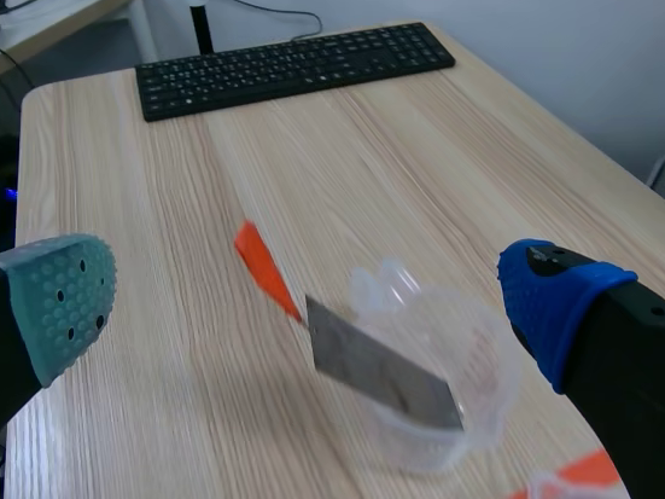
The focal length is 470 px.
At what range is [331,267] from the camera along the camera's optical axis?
16.41 inches

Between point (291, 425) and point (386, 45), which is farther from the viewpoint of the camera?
point (386, 45)

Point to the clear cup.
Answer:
(471, 350)

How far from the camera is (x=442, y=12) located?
74.4cm

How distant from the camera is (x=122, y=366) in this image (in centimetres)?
35.6

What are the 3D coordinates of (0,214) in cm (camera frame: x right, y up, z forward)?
(-58.9, 6.2, 85.1)

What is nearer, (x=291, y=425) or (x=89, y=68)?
(x=291, y=425)

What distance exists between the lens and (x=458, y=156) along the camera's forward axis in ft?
1.711

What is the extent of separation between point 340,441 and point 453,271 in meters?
0.177

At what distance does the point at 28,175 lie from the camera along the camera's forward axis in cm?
50.8

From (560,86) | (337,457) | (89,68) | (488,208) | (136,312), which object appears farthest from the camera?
(89,68)

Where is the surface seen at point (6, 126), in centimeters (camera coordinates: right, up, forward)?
(-76.0, 28.8, 111.5)

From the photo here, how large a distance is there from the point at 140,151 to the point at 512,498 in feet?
1.600

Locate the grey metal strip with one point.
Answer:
[381,372]

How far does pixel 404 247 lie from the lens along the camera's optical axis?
43.1 centimetres

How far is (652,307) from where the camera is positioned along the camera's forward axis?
0.240 feet

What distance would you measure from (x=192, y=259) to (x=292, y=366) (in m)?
0.144

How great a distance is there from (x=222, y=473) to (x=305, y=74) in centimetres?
49.2

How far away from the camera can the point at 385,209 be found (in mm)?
465
